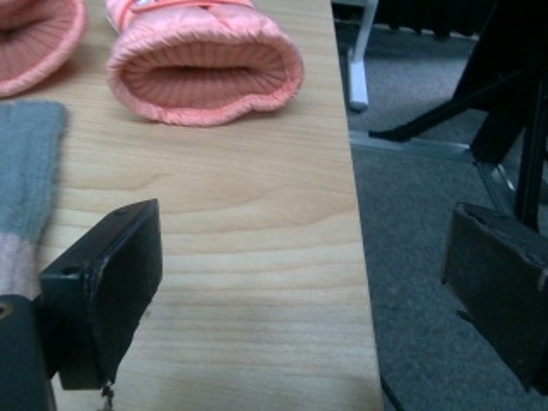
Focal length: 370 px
- Say which is more distant from the camera: pixel (327,295) or pixel (458,375).
- pixel (458,375)
- I'm wondering how far pixel (478,81) is from pixel (21,122).
- 126.6 cm
- Give me the depth of pixel (506,261).
- 7.5 cm
- Could you estimate how far pixel (478,81) is from the camera?
- 114.2 cm
